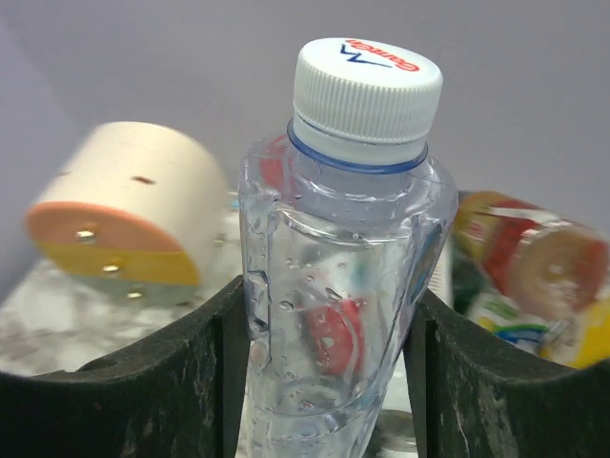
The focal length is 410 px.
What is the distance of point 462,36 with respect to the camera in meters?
0.47

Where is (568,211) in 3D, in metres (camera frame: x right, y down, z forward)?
(0.416, -0.028, 0.612)

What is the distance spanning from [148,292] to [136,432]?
64.1 cm

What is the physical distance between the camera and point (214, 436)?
10.0cm

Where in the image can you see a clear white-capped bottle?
[338,249]

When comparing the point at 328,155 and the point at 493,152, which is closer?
the point at 328,155

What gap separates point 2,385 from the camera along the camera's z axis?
44 mm

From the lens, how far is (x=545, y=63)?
46.3 centimetres

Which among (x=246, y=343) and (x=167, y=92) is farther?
(x=167, y=92)

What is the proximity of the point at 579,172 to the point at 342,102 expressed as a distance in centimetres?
60.6

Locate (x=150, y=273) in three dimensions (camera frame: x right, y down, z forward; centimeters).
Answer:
(-21.9, 6.3, 61.0)

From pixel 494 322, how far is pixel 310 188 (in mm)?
265

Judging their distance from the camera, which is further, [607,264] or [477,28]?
[477,28]

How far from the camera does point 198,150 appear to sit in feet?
2.07

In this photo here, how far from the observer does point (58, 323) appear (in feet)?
2.35

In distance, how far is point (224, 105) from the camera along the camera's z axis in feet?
2.25

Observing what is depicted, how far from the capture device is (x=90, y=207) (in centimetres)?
52.3

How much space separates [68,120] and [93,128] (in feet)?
0.18
